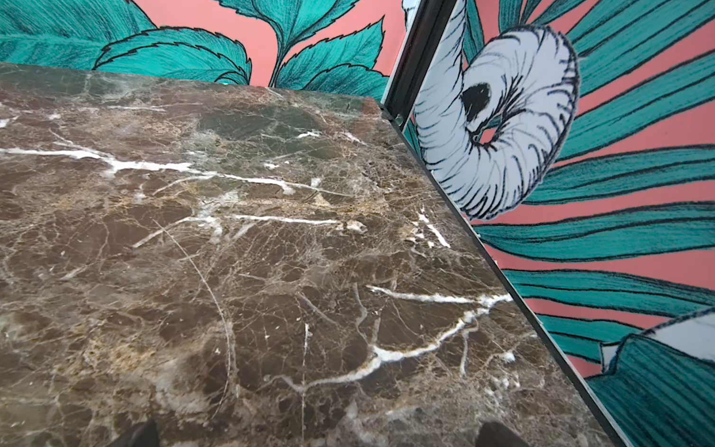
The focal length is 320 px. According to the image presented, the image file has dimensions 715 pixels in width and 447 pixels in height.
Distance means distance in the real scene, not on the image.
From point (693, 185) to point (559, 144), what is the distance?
0.093 metres

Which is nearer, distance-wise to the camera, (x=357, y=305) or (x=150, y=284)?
(x=150, y=284)

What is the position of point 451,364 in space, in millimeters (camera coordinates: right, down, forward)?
(57, 83, 202)

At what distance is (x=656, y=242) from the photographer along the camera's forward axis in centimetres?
25.6

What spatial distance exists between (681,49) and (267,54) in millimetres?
357

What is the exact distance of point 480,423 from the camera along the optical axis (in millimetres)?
182

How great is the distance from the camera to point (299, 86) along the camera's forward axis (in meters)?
0.427

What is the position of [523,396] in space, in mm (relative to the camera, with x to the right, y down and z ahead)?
(100, 101, 203)

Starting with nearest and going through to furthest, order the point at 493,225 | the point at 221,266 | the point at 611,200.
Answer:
the point at 221,266
the point at 611,200
the point at 493,225

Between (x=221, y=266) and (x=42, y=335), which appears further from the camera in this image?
(x=221, y=266)

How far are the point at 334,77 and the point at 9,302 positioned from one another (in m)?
0.399

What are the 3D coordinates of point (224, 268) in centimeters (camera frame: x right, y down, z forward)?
(-8.7, 2.8, 19.5)

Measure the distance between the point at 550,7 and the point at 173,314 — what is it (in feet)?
1.269

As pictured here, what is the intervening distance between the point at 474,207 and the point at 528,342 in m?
0.185

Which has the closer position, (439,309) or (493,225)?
(439,309)

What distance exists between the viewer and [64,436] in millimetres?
113

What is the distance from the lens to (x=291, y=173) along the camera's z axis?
28.4 centimetres

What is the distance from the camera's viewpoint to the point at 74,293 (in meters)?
0.153

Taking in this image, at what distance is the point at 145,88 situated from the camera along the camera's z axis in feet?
0.995

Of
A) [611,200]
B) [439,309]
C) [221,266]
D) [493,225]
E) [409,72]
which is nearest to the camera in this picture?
[221,266]

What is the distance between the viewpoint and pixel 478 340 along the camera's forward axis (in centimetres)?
22.3

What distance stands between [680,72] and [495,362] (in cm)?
21.6

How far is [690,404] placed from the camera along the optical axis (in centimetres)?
23.5
